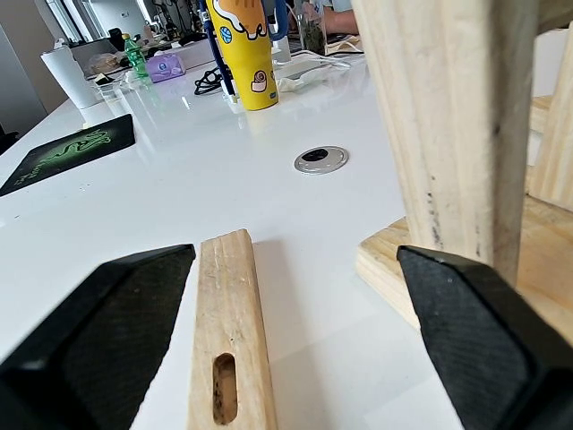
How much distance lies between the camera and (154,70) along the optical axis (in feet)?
3.070

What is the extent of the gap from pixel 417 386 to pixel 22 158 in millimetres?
823

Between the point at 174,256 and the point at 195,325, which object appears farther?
the point at 195,325

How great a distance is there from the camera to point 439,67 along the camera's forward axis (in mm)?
63

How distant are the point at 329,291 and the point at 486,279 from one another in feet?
0.363

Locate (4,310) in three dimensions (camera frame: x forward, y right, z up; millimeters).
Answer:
(222, -240, -64)

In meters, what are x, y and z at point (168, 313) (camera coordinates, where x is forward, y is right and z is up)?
(0.078, -0.035, -0.023)

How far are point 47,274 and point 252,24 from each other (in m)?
0.419

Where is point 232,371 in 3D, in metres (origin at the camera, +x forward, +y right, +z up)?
(0.130, -0.029, -0.065)

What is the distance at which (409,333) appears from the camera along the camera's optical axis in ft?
0.451

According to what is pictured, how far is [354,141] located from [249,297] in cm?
23.3

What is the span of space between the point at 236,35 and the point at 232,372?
18.26 inches

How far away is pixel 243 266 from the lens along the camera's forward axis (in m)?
0.172

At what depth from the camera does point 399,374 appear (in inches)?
4.92

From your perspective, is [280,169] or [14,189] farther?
[14,189]

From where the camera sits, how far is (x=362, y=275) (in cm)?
16.3

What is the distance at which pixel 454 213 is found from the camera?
0.091 metres

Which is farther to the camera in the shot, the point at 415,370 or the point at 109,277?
the point at 415,370

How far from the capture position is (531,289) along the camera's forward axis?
4.61 inches

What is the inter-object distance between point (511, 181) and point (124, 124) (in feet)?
2.358

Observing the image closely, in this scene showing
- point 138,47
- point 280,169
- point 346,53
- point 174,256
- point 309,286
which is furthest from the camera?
point 138,47

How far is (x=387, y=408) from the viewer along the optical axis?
11.7 centimetres

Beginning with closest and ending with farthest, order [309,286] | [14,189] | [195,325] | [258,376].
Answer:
[258,376], [195,325], [309,286], [14,189]
